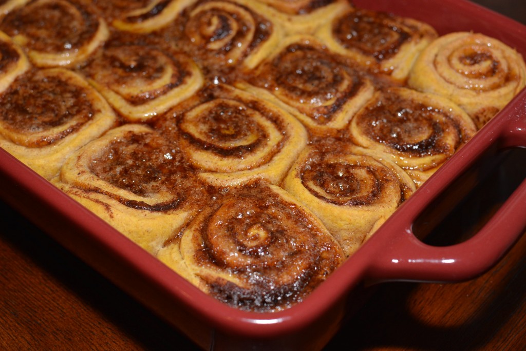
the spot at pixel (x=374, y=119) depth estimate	42.2 centimetres
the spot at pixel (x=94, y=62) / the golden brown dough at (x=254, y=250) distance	16.1 centimetres
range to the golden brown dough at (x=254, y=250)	35.1 centimetres
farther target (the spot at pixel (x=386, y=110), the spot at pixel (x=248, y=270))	the spot at pixel (x=386, y=110)
